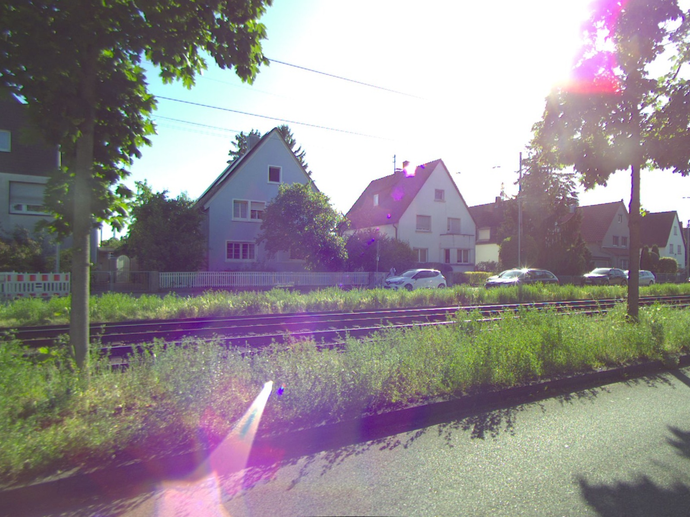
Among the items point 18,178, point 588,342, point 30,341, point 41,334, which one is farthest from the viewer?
point 18,178

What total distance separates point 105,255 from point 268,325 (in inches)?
1102

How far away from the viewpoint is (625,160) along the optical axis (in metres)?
7.29

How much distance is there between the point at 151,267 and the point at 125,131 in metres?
19.6

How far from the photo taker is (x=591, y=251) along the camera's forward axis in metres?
52.1

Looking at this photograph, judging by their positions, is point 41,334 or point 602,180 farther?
point 41,334

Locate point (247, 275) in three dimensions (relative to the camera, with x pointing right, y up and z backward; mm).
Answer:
(-5534, -955, -24281)

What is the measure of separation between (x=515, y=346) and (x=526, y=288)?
1466 cm

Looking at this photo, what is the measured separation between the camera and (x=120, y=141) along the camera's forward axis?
4559 mm

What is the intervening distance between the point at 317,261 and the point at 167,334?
62.2 feet

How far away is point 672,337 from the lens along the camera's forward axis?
7292 millimetres

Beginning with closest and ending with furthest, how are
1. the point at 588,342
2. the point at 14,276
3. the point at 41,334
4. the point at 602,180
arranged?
the point at 588,342 < the point at 602,180 < the point at 41,334 < the point at 14,276

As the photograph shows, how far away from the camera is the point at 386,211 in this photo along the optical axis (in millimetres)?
38574

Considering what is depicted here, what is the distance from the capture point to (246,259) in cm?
3022

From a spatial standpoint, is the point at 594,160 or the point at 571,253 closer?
the point at 594,160

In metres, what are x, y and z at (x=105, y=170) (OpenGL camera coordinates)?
(-2.37, 0.84, -4.27)

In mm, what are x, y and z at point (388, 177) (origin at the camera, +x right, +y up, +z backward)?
(4614, 8318, -45099)

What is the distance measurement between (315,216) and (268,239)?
342 centimetres

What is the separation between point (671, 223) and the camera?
6199cm

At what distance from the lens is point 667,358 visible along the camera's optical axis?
634 cm

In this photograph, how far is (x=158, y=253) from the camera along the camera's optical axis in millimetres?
22706

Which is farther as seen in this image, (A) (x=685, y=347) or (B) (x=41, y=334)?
(B) (x=41, y=334)

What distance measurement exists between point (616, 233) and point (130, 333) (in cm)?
5935
